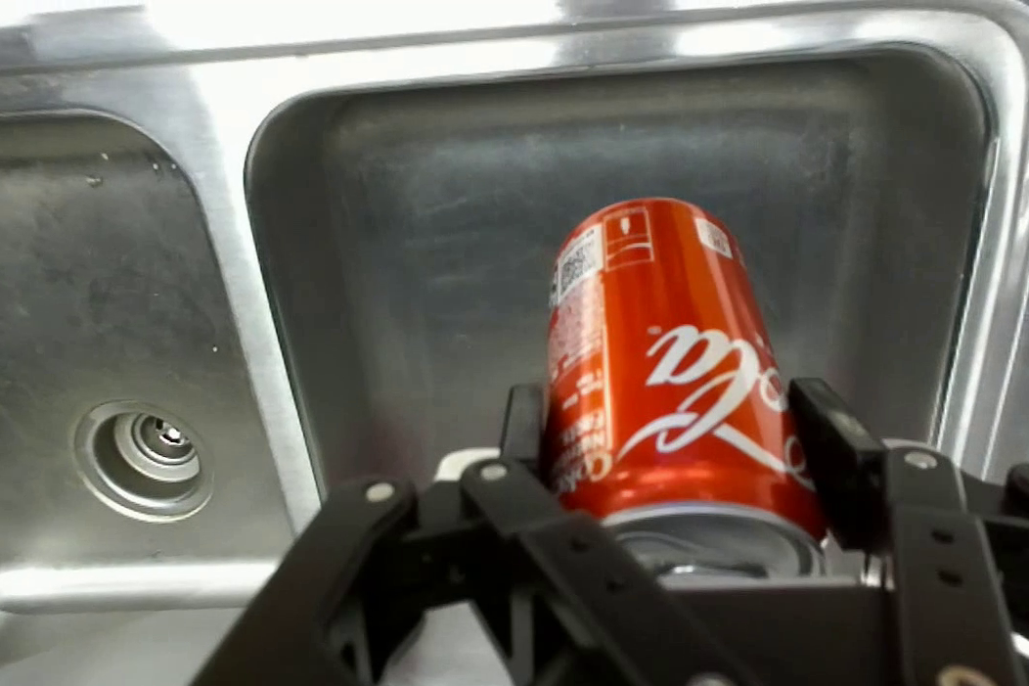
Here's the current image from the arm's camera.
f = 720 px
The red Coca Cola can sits fifteen centimetres from the camera.
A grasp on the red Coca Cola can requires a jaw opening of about five centimetres.
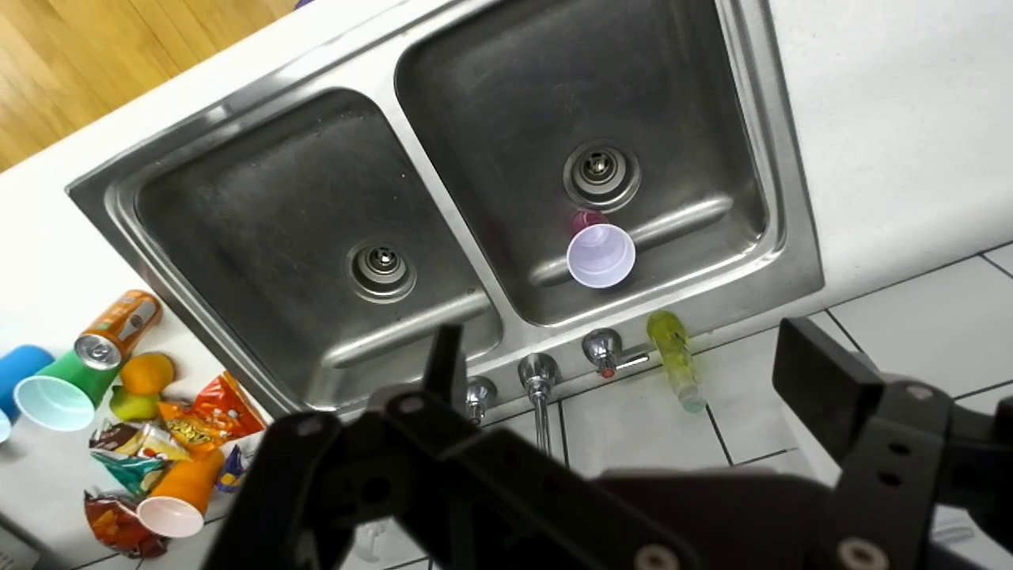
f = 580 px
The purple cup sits eighty centimetres from the camera.
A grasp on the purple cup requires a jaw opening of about nine centimetres.
